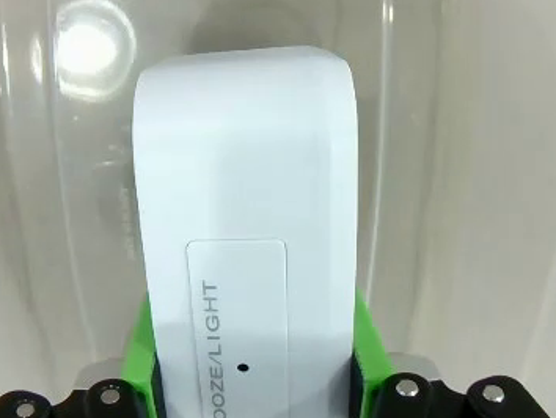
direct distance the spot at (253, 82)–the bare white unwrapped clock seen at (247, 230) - 1 inch
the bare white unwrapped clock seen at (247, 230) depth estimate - 4 inches
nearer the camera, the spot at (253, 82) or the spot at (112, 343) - the spot at (253, 82)
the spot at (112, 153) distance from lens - 8 inches
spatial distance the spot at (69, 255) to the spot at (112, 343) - 2 inches
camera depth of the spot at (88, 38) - 7 inches
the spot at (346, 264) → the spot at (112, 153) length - 5 inches
